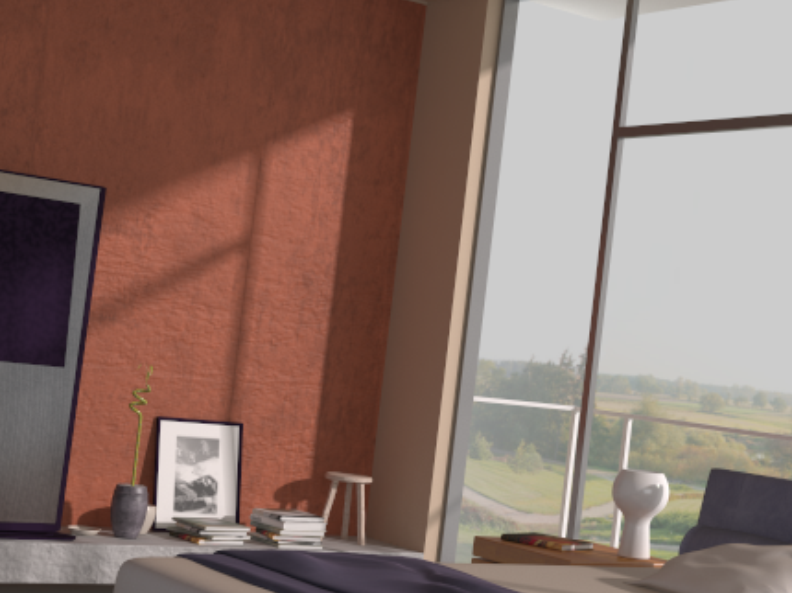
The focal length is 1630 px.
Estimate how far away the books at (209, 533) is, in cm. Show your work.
Edges: (168, 530), (248, 535)
Real size ≈ 37.9 cm
Apparent size = √((248 - 168)² + (535 - 530)²) = 80 px
Depth = focal length × real size / apparent size = 1630 × 37.9 / 80 = 772.2 cm
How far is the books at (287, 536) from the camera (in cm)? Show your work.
Edges: (251, 534), (323, 537)
Real size ≈ 34.9 cm
Apparent size = √((323 - 251)² + (537 - 534)²) = 72 px
Depth = focal length × real size / apparent size = 1630 × 34.9 / 72 = 790.1 cm
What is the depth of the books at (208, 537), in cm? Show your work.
Edges: (171, 535), (247, 537)
Real size ≈ 36.1 cm
Apparent size = √((247 - 171)² + (537 - 535)²) = 76 px
Depth = focal length × real size / apparent size = 1630 × 36.1 / 76 = 774.2 cm
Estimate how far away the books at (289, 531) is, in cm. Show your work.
Edges: (251, 525), (324, 529)
Real size ≈ 35.7 cm
Apparent size = √((324 - 251)² + (529 - 525)²) = 73 px
Depth = focal length × real size / apparent size = 1630 × 35.7 / 73 = 797.1 cm
